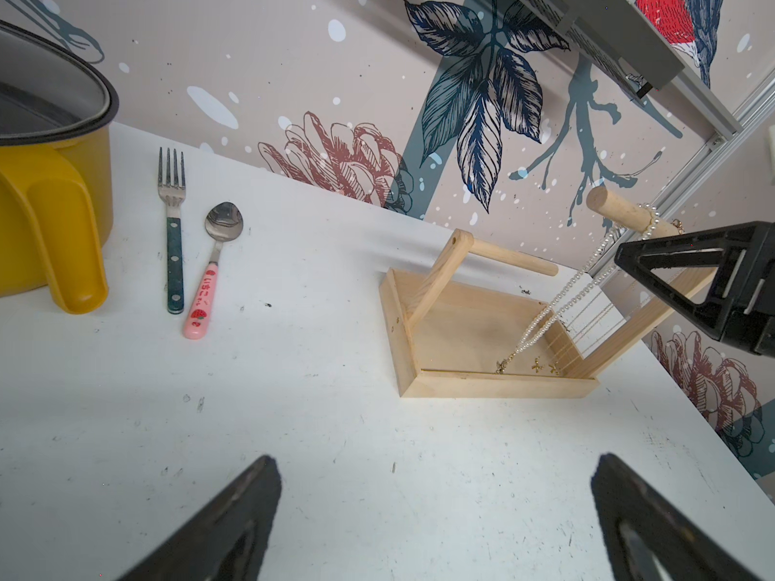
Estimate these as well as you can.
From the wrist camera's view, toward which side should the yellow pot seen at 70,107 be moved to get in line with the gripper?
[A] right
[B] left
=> A
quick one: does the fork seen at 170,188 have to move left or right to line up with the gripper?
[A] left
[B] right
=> B
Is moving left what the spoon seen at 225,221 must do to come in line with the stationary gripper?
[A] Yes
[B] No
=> B
